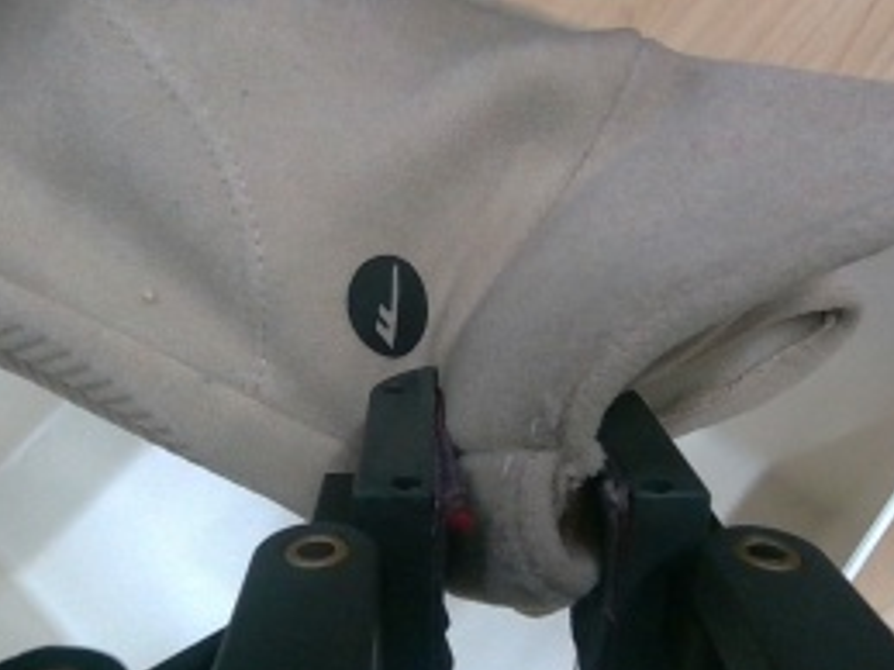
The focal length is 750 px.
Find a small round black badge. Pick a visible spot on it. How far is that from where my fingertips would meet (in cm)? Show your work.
Where the fingertips would meet: pixel (492, 461), depth ~ 11.4 cm
Small round black badge: pixel (384, 295), depth ~ 11.2 cm
Forward = object depth - fingertip depth = 11.2 - 11.4 = -0.2 cm
Right of the fingertips ~ -1.6 cm
Down from the fingertips ~ -2.5 cm
Straight-line distance = sqrt(forward**2 + right**2 + down**2) = sqrt((-0.2)**2 + (-1.6)**2 + (-2.5)**2) = 3.0 cm
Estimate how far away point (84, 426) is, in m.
0.32
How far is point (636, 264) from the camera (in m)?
0.09
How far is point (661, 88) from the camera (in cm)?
10.5
